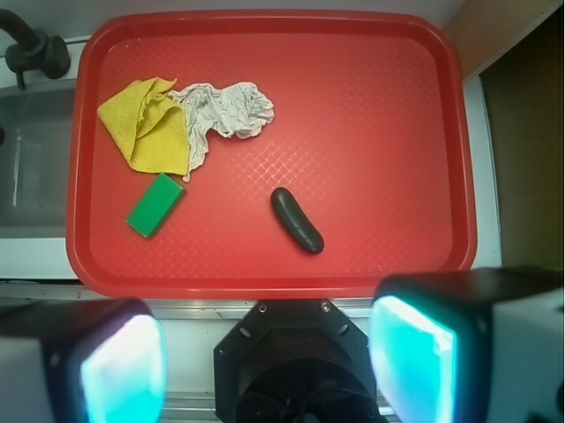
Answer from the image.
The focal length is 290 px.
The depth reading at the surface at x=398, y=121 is 31.3 centimetres.
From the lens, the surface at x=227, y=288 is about 28.6 centimetres away.
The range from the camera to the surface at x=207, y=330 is 29.3 centimetres.
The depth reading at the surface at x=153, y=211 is 28.7 centimetres.
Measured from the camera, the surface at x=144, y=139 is 29.2 centimetres away.
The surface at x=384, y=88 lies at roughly 31.6 centimetres from the camera.
